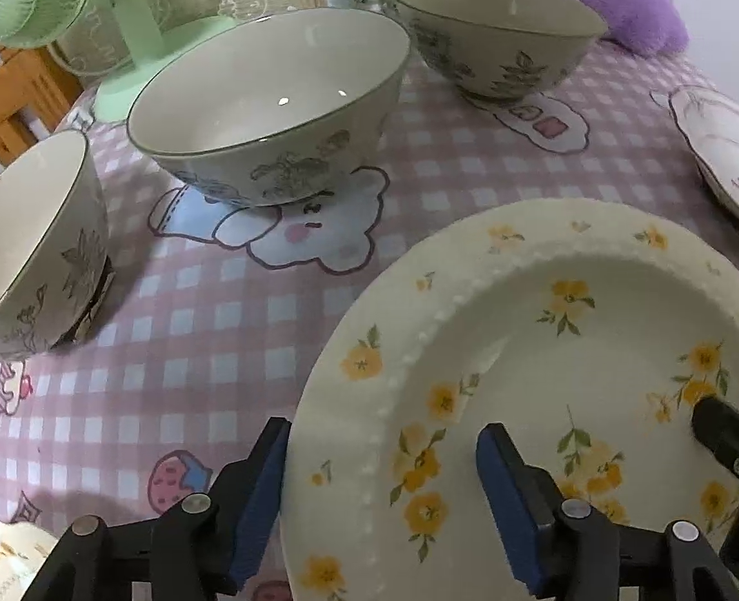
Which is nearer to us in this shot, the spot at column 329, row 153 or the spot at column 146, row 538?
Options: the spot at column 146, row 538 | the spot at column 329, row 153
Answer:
the spot at column 146, row 538
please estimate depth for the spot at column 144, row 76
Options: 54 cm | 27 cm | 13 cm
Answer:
27 cm
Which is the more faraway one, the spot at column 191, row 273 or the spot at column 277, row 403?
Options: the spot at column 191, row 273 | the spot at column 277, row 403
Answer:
the spot at column 191, row 273
